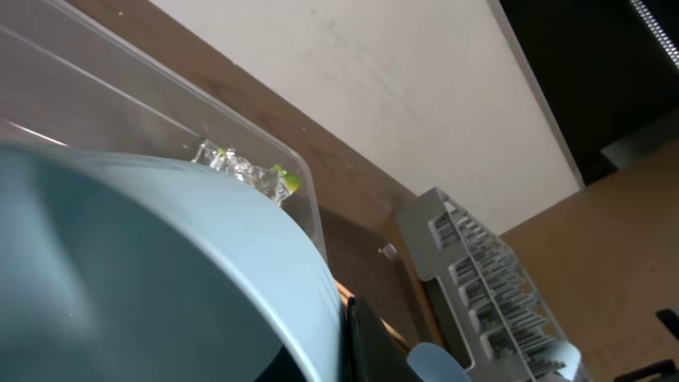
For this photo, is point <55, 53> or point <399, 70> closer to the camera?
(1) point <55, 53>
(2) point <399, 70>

(1) point <55, 53>

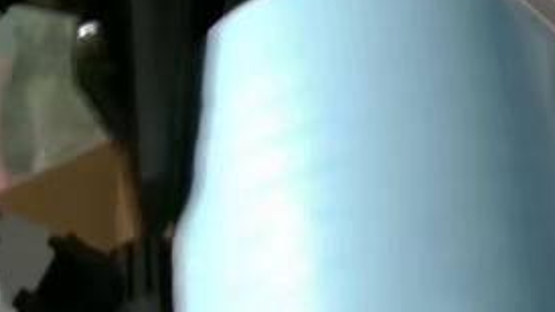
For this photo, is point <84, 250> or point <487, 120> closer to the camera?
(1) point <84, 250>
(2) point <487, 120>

(2) point <487, 120>

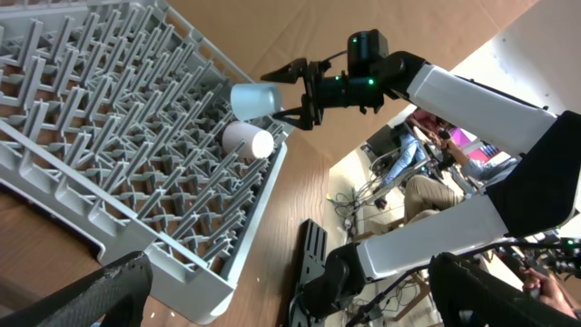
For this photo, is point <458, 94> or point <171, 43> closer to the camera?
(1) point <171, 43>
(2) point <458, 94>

(2) point <458, 94>

